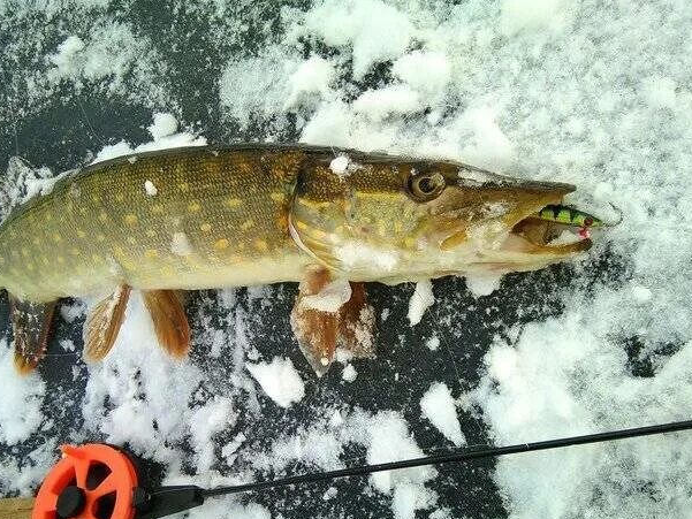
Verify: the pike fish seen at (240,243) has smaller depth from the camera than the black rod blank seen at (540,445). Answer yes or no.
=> No
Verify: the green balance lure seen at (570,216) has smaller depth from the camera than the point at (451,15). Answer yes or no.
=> Yes
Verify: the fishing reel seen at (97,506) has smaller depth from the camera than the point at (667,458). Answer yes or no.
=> No
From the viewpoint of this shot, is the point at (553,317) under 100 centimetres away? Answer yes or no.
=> Yes
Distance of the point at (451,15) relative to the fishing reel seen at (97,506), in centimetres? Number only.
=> 37.6
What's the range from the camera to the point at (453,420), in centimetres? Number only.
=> 43.1
